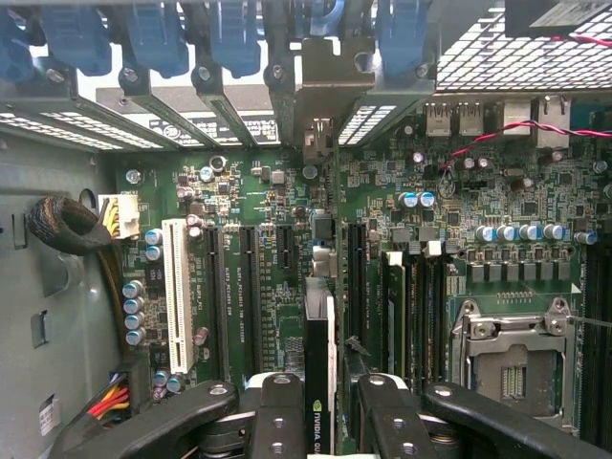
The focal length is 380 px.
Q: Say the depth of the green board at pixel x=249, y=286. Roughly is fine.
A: Roughly 22 cm from the viewpoint.
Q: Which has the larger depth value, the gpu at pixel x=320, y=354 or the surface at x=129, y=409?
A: Probably the surface at x=129, y=409.
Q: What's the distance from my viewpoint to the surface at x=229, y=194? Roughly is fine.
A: 22 cm from the camera.
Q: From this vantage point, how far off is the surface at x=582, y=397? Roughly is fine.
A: 23 cm or so.
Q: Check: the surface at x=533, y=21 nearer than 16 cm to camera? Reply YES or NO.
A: YES
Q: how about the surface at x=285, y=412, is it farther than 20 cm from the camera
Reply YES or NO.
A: NO
